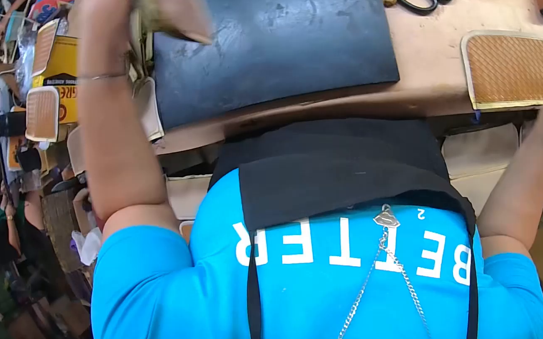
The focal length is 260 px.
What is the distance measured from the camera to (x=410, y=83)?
309 millimetres

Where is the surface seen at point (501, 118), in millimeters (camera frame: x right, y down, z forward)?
(540, -123, 423)

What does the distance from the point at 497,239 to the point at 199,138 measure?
54.3 centimetres

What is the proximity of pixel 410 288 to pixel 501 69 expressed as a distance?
0.352m

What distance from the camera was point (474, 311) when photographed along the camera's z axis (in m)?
0.136

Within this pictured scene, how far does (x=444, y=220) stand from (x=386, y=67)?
219mm

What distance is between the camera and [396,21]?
11.86 inches

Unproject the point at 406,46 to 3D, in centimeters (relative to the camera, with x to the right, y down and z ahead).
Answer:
(18.6, -17.9, 30.1)

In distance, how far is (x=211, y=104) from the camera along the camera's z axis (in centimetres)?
41.2

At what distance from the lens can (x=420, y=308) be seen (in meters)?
0.162

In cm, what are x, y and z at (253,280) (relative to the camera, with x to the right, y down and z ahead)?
(-1.6, 8.1, 17.6)

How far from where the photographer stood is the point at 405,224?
19.8 cm

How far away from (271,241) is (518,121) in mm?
643

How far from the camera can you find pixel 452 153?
474 mm

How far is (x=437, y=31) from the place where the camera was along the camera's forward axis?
0.280 meters

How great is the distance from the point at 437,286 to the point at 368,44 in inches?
12.19

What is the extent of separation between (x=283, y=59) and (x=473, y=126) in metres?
0.469

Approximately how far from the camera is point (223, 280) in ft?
0.588
